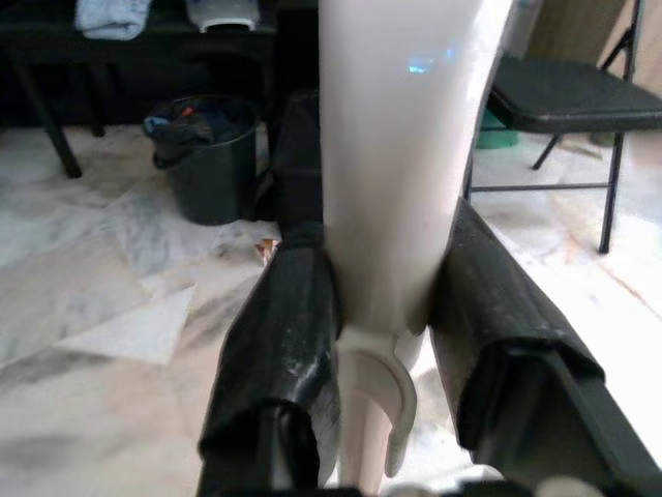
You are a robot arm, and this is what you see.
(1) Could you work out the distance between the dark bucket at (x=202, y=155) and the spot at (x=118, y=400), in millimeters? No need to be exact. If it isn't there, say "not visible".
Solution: Straight line: 554 mm.
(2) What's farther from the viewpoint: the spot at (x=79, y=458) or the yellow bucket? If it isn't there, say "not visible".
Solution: not visible
